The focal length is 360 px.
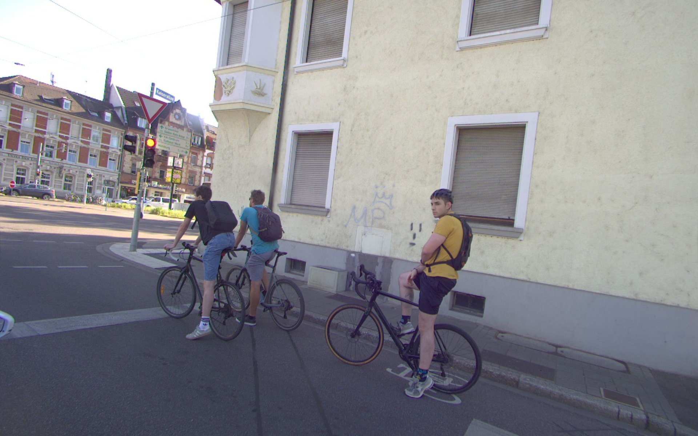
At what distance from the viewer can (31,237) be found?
34.5 ft

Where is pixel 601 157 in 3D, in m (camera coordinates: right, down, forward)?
(3.90, -1.06, 5.57)

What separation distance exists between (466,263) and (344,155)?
505 cm

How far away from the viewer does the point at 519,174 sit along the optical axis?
6263 mm

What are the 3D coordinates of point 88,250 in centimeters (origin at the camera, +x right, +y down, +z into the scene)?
(-710, 59, 971)

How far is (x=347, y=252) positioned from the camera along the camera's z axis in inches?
307

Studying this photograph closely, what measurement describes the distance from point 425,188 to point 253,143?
4.98 metres

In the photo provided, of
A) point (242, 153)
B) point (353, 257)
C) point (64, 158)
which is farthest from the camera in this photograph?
point (64, 158)

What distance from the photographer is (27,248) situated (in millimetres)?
8682

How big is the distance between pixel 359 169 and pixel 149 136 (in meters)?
61.0

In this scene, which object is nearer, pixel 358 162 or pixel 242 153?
pixel 358 162

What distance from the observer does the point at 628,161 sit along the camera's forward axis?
540 centimetres

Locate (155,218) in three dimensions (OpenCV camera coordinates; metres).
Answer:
(-15.35, -0.70, 28.21)

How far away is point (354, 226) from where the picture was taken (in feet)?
25.6

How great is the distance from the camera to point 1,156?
4304 centimetres

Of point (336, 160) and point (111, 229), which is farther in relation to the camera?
point (111, 229)

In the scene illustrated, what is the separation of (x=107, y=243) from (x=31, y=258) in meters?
4.03

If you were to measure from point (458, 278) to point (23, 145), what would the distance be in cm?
6018

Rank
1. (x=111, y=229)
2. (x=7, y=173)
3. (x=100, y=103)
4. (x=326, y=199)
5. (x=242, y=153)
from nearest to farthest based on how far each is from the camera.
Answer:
1. (x=326, y=199)
2. (x=242, y=153)
3. (x=111, y=229)
4. (x=7, y=173)
5. (x=100, y=103)

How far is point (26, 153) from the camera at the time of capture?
4619 cm

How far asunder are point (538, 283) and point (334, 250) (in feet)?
13.3

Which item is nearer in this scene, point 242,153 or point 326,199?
point 326,199

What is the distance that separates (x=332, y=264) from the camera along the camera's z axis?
797 cm
